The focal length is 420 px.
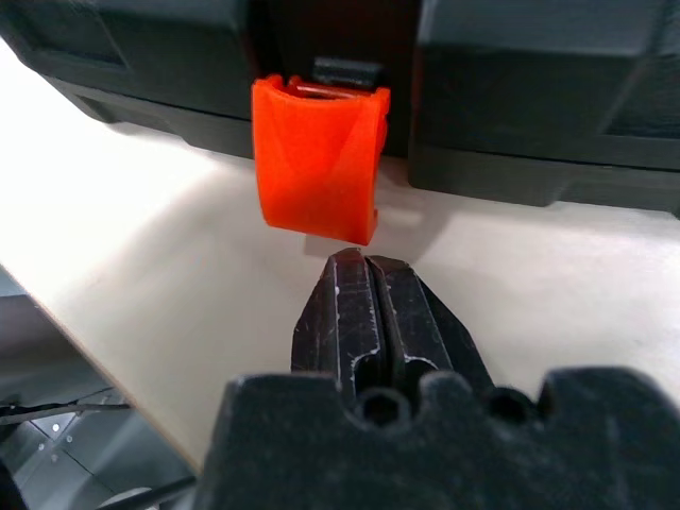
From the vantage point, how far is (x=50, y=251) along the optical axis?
0.434ft

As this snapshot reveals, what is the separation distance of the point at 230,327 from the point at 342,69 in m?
0.070

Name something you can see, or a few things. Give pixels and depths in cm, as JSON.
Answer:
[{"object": "latch", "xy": [318, 155], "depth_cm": 8.3}]

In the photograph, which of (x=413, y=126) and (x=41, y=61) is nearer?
(x=413, y=126)

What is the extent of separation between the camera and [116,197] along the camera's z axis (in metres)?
0.138

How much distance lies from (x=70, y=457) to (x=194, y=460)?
0.852 m

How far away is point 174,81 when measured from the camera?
0.321 feet

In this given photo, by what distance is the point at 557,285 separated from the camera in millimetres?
99

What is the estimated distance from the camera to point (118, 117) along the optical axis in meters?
0.146

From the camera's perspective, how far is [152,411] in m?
0.104

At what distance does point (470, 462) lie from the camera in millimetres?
52

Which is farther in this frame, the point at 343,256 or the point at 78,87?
the point at 78,87

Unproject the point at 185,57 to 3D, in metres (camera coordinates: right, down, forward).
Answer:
(-0.032, -0.041, 0.088)

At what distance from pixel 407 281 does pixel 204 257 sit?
0.064 meters

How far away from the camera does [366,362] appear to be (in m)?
0.063

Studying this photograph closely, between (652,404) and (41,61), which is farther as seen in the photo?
(41,61)

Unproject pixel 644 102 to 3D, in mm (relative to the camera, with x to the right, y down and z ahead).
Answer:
(50, -25, 68)

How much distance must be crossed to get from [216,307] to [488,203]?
0.078m
